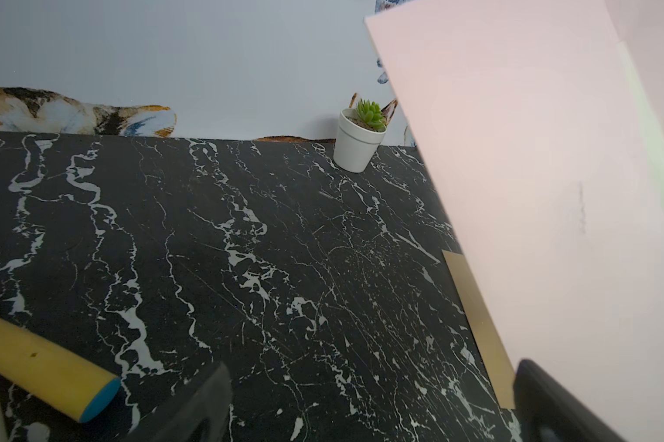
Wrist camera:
Query: Were the photo printed and hung upside down on a wall, which of the tan card seen at column 475, row 318 or the pink envelope seen at column 551, row 160 would be seen nearer the ceiling?
Result: The tan card.
Query: Swinging the camera right or left: which one points it more away from the tan card seen at column 475, row 318?
Result: Left.
Query: From the camera's view, if the gripper moved a little leftward, would the space between it and the tan card seen at column 475, row 318 get smaller or larger?
Result: Larger.
Query: Imagine walking toward the camera from a point far beyond both objects along its line of sight. Which would you reach first, the pink envelope seen at column 551, row 160 or the tan card seen at column 475, row 318?
Result: The tan card.
Query: If the image were displayed upside down on a monitor, which of the pink envelope seen at column 551, row 160 or the tan card seen at column 475, row 318 would a viewer see further up the screen?
Result: The tan card.
Query: Which direction, right or left, would you tug the pink envelope seen at column 551, row 160 to get it nearer the middle of the image?
Result: Left.
